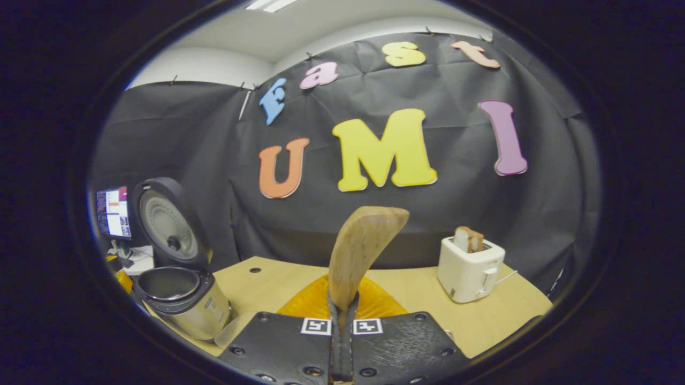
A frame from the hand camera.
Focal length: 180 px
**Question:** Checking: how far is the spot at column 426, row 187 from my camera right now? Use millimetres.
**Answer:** 542 millimetres or so.

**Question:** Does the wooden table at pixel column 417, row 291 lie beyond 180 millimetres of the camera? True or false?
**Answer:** true

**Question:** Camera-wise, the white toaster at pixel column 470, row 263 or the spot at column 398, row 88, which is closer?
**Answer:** The white toaster at pixel column 470, row 263 is in front.

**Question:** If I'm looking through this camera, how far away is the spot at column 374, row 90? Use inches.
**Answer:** Its depth is about 23.5 inches.

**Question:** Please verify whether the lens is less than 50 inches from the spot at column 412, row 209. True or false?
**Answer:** true

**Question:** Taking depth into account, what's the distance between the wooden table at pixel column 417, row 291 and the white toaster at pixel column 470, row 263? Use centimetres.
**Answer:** Close to 20.8 centimetres.

